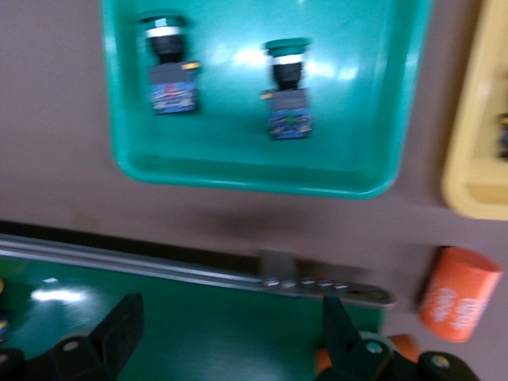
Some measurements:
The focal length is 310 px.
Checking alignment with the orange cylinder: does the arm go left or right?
Right.
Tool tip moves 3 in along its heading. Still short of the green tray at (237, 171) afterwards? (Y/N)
Y.
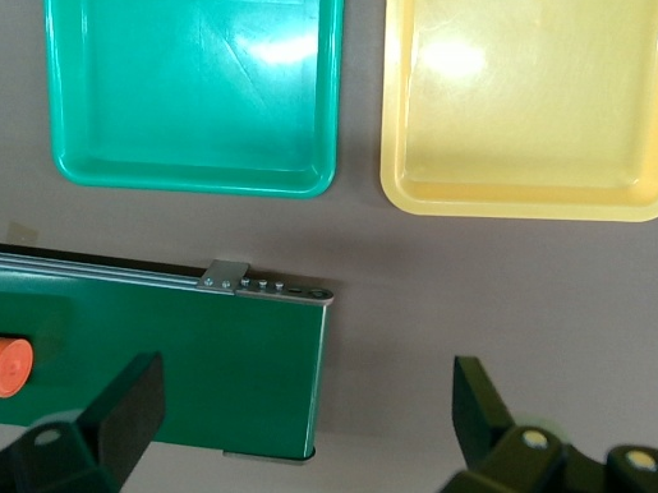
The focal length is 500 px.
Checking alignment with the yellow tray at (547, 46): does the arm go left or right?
Right.
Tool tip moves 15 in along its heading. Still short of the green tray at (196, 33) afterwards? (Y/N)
N.
